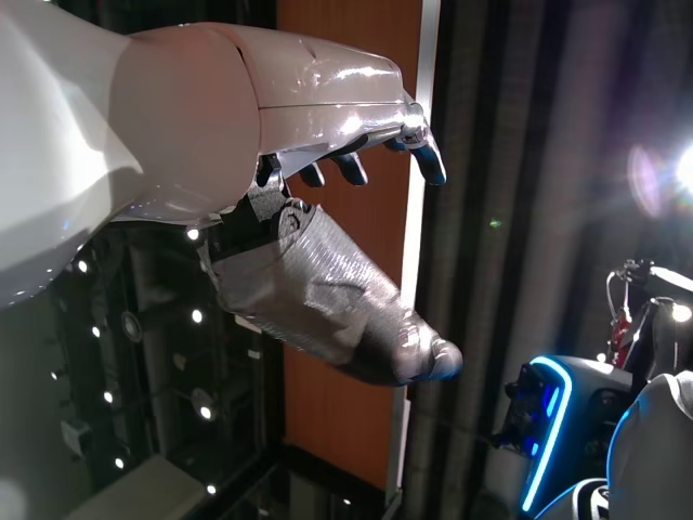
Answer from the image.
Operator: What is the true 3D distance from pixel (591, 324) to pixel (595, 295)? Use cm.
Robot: 14.1
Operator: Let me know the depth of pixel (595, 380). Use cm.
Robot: 34.0
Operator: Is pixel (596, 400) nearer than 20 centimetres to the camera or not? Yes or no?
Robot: No
